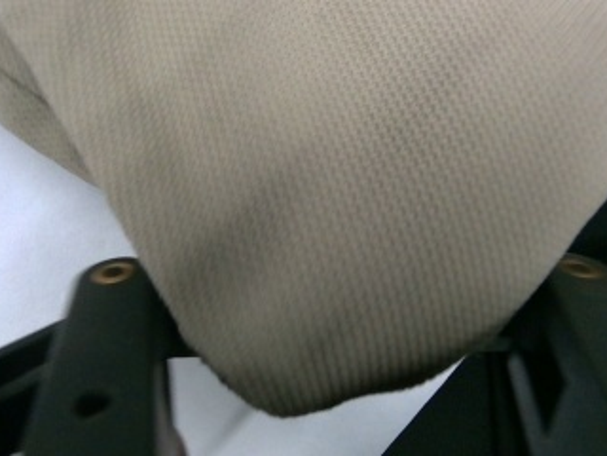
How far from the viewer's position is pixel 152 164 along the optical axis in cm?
7.7

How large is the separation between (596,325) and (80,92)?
9.7cm

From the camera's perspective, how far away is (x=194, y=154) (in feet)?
0.25

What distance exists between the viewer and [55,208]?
9.3cm

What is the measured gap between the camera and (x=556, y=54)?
0.07 meters

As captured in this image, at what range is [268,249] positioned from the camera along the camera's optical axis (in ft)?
0.25

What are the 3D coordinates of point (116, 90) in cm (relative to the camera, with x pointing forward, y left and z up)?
(7.7, 3.5, 2.6)

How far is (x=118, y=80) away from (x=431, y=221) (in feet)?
0.21

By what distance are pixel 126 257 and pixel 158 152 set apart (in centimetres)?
2.3

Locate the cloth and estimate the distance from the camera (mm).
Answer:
[331, 190], 74 mm

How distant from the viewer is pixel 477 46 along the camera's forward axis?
0.07m

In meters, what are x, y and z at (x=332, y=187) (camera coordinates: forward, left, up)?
(0.074, -0.005, 0.007)

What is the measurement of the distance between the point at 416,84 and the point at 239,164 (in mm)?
35

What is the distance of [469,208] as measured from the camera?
0.07 meters

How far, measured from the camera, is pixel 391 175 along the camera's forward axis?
0.239 feet
